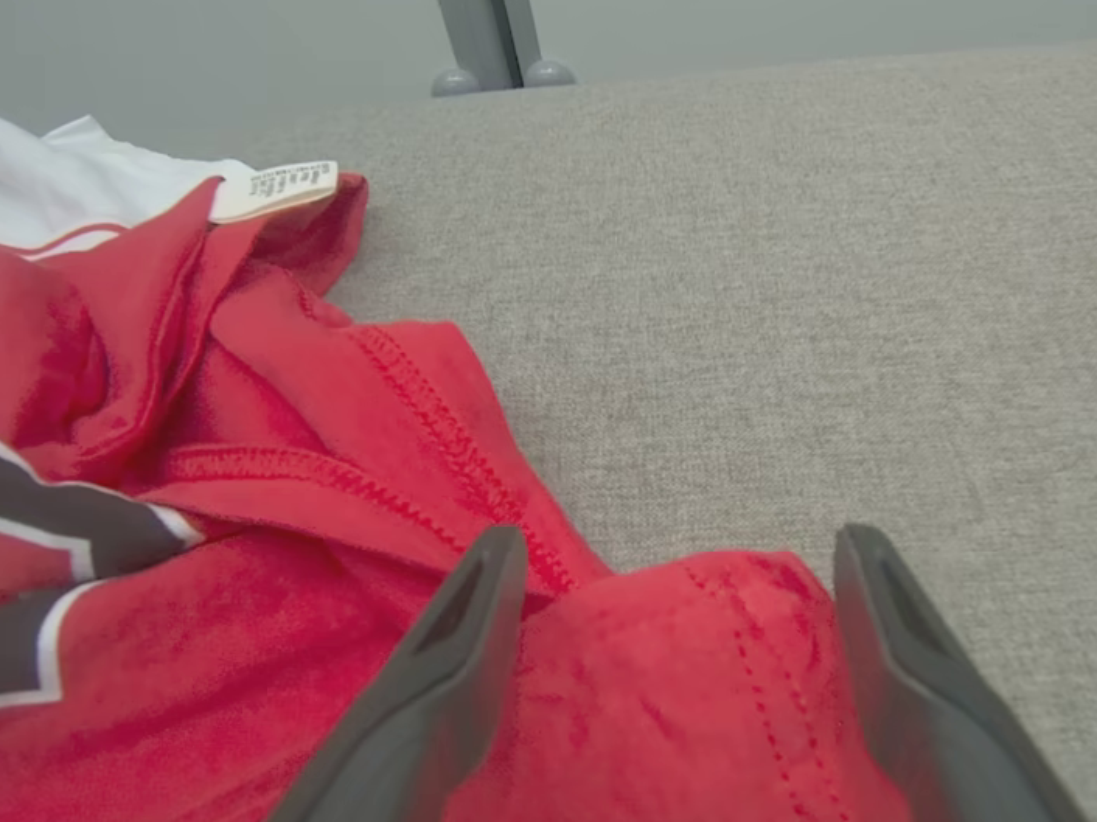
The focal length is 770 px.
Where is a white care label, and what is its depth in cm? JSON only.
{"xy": [282, 187], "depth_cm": 19.5}
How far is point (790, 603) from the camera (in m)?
0.10
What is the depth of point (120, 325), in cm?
15.9
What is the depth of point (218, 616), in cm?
12.8
